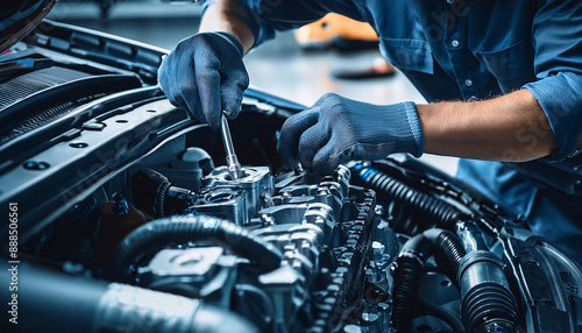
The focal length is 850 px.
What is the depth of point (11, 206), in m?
1.042
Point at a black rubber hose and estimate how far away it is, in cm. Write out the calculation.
Location: (190, 234)
Opposite edges: (118, 246), (274, 246)
Span in pixels = 274 - 118 = 156 px
Actual span ≈ 19.1 cm
Depth = focal length × actual span / span in pixels = 850 × 19.1 / 156 = 104.1 cm
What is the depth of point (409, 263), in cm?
144.6
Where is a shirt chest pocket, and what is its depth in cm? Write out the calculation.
Location: (510, 65)
Opposite edges: (478, 58), (532, 69)
Span in pixels = √((532 - 478)² + (69 - 58)²) = 55 px
Actual span ≈ 9.7 cm
Depth = focal length × actual span / span in pixels = 850 × 9.7 / 55 = 149.9 cm
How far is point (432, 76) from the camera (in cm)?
170.5
